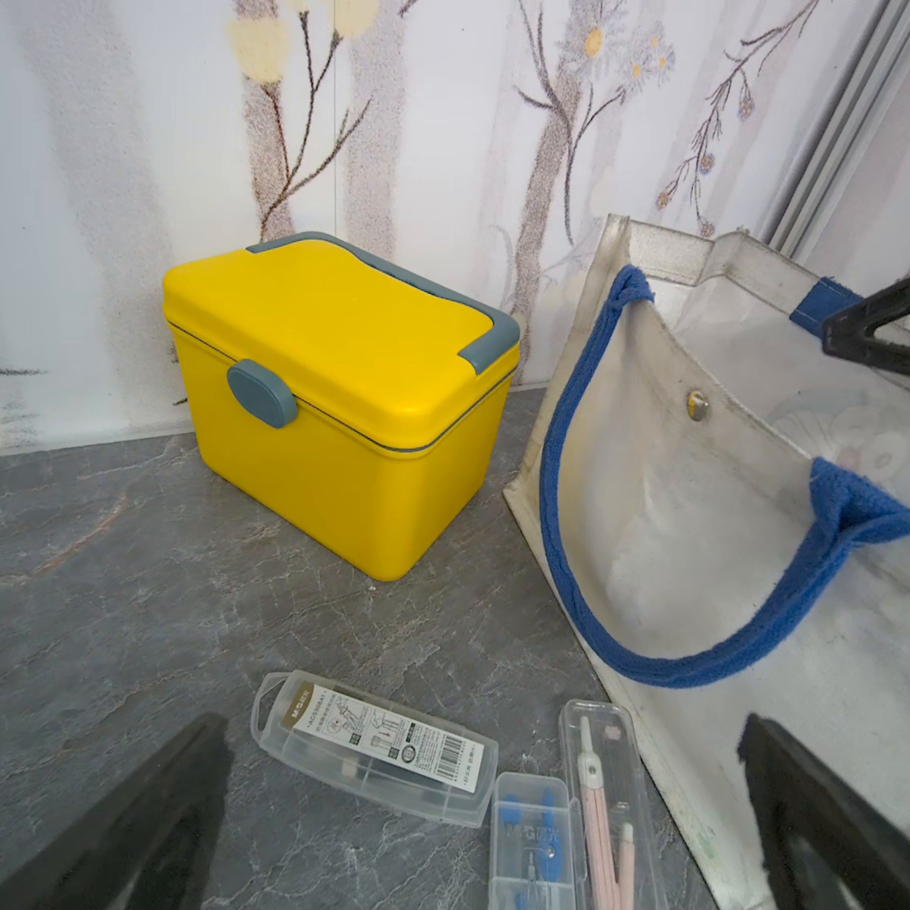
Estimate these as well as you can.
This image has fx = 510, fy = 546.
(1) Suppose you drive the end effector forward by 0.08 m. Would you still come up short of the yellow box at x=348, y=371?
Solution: Yep
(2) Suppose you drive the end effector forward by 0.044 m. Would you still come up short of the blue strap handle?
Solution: Yep
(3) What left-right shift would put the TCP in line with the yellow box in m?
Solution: 0.075 m left
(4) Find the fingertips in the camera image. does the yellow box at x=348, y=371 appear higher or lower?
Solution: Higher
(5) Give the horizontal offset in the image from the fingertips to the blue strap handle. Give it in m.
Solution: 0.118 m right
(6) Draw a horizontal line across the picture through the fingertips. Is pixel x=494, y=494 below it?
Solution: Nope
